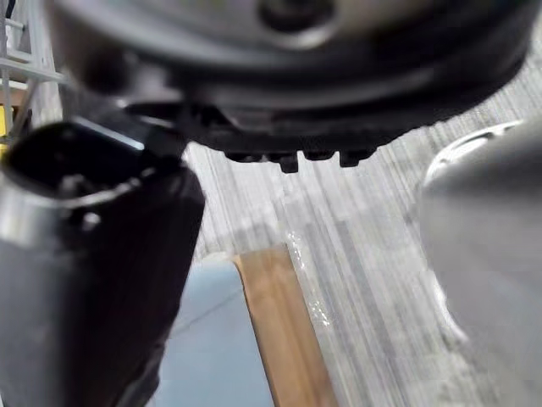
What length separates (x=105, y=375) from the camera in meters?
0.053

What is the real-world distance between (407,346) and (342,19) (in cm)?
78.0

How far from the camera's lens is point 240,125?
0.055 metres

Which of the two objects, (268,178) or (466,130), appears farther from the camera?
(268,178)

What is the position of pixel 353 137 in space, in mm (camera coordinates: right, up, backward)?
(19, 18, -64)

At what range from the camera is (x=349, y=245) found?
2.329 ft

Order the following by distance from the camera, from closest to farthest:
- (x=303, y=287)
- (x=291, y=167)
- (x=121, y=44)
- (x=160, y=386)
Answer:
(x=121, y=44), (x=291, y=167), (x=160, y=386), (x=303, y=287)

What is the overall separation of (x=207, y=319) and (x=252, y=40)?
0.556 meters

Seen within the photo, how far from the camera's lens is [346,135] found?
0.062m

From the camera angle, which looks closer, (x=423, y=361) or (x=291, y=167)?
(x=291, y=167)

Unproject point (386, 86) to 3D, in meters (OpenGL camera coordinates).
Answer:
(0.020, 0.023, -0.048)

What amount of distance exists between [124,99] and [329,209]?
2.319 feet

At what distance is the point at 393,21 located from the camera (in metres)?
0.042

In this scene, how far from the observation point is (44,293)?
4.2cm

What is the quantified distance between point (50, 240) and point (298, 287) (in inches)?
32.30

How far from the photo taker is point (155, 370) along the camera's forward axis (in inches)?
2.82

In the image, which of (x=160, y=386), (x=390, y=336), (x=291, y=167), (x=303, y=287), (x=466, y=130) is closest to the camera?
(x=291, y=167)

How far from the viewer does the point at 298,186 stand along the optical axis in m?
0.783

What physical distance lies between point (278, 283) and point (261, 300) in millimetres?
88

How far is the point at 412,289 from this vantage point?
0.632 meters

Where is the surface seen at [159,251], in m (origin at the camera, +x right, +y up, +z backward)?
(-0.026, -0.009, -0.056)

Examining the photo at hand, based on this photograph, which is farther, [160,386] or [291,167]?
[160,386]

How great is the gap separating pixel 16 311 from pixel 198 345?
20.33 inches
